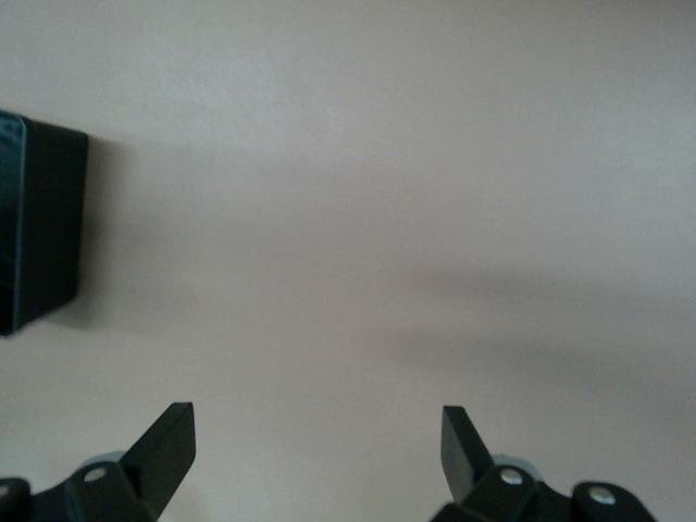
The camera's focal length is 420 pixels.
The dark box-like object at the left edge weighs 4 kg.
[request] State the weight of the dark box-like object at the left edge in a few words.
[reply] 4 kg
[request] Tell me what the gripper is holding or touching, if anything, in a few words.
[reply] Nothing, it's empty
[request] Distance, the box at [39, 216] to the spot at [396, 437] in centimetres?
[reply] 48.5 cm
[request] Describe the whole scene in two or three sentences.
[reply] Two black gripper fingers with silver screws reach in from the bottom of the view, spread apart over a plain, pale surface. A dark, box-like object is partly visible at the left edge, and soft shadows fall across the otherwise empty surface.
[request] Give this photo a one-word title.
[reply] Emptiness
